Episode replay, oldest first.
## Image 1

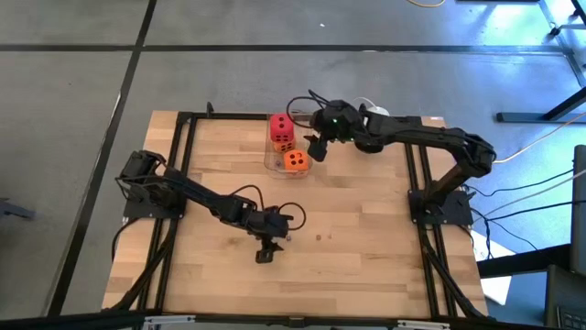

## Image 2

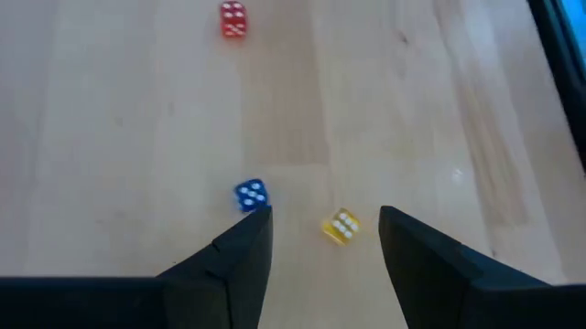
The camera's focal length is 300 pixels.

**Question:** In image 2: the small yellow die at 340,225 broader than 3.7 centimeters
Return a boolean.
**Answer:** False

